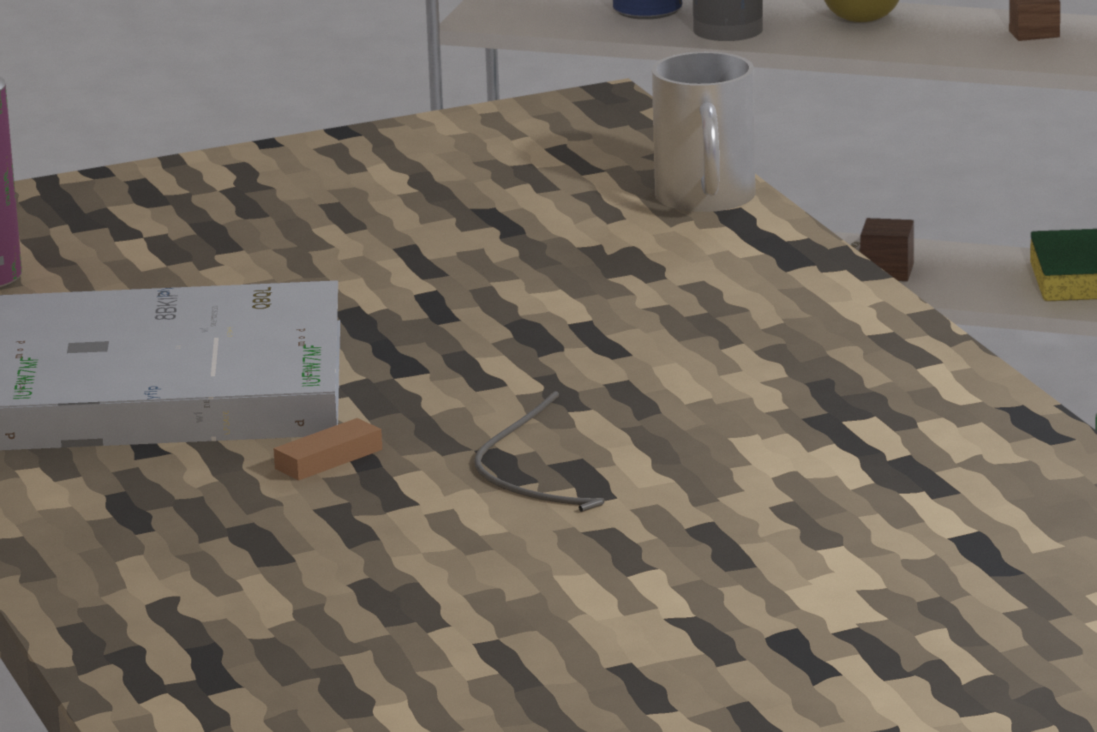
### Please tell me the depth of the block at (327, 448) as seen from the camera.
241 cm

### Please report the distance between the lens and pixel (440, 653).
220 cm

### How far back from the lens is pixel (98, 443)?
245 cm

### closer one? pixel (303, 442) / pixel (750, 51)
pixel (303, 442)

